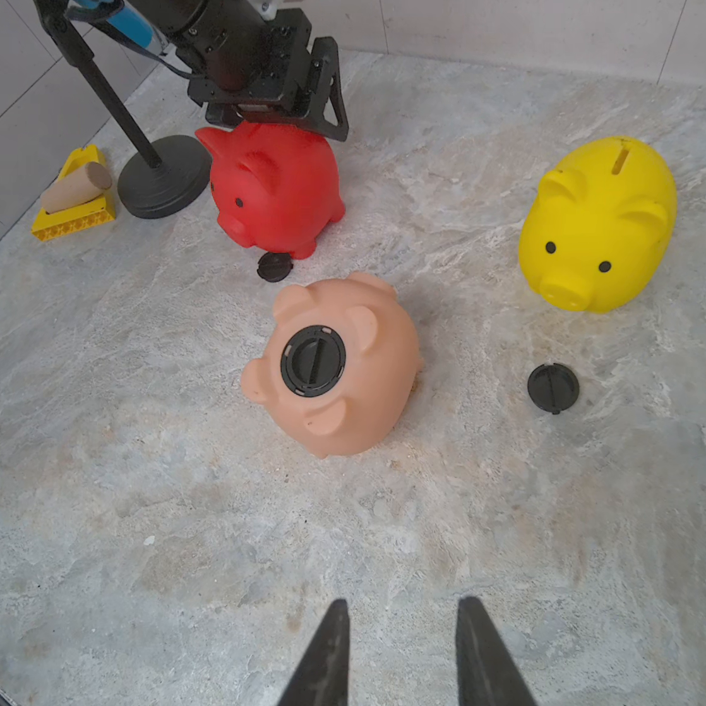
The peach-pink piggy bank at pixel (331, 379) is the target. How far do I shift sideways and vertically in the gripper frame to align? 4.6 centimetres to the left and 3.2 centimetres down
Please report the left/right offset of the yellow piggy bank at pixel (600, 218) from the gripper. 12.4 centimetres to the right
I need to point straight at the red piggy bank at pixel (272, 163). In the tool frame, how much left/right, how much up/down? 11.3 centimetres to the left and 7.5 centimetres up
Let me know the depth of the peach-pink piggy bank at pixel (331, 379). 26.2 centimetres
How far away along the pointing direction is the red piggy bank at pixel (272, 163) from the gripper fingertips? 33.3 centimetres
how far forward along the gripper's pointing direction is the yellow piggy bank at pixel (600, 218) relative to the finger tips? 22.2 centimetres
